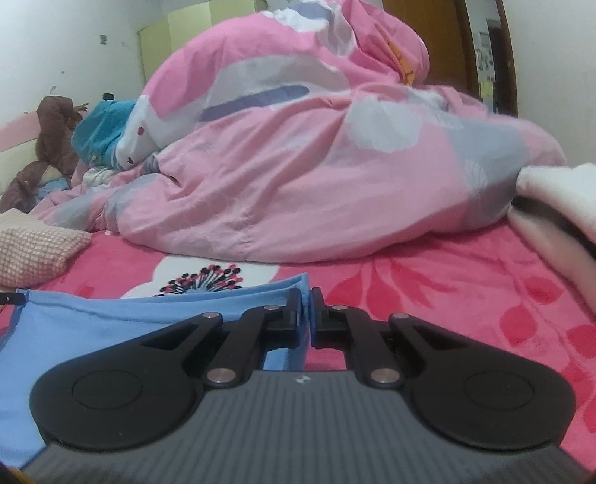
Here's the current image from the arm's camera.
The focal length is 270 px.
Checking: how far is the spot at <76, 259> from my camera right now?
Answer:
roughly 18.2 inches
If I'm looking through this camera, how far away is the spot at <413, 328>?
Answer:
roughly 3.1 inches
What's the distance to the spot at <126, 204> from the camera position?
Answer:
roughly 19.6 inches
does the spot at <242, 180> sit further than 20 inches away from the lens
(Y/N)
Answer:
N
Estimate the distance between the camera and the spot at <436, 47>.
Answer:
roughly 69.1 inches
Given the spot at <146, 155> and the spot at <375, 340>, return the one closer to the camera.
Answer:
the spot at <375, 340>
